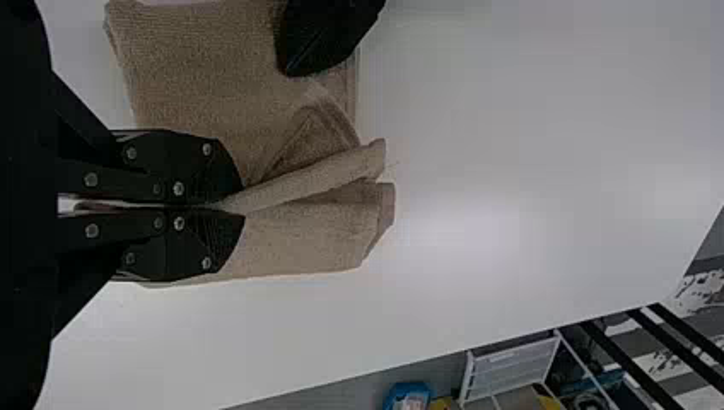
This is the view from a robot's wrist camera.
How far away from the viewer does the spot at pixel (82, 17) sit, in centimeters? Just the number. 24.4
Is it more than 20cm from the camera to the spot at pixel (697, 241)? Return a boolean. True
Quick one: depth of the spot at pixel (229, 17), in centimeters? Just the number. 26.5
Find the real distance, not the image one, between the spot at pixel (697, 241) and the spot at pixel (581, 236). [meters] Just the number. 0.241
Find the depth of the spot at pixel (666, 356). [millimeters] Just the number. 2593
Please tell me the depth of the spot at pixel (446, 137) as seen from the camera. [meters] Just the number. 0.362
